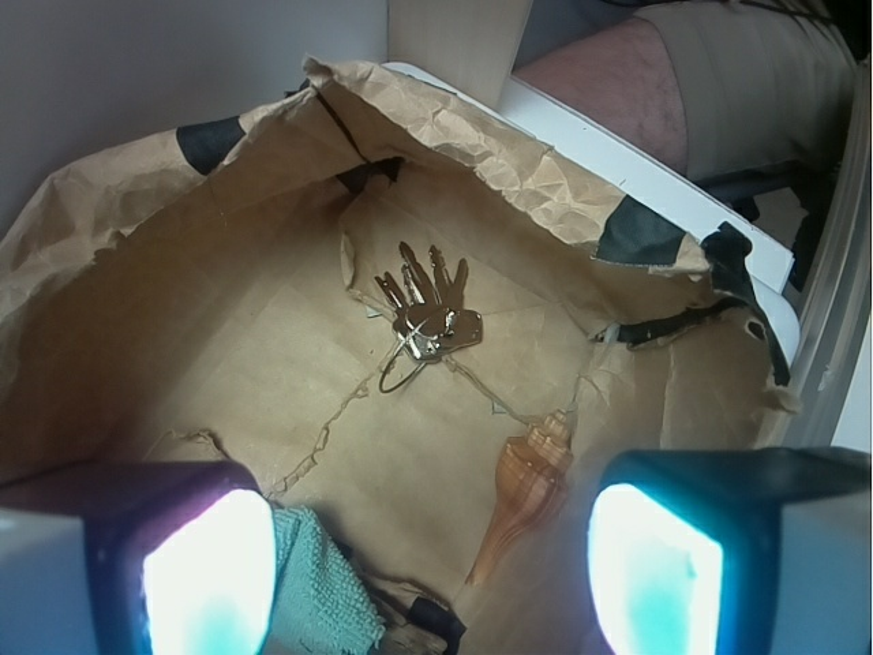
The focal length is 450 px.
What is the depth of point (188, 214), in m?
0.174
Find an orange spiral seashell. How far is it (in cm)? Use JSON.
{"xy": [525, 483], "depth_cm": 18.6}
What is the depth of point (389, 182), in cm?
22.5
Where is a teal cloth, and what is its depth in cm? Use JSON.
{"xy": [321, 588], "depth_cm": 16.6}
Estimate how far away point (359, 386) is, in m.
0.218
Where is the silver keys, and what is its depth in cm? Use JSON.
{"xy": [426, 307], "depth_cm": 22.8}
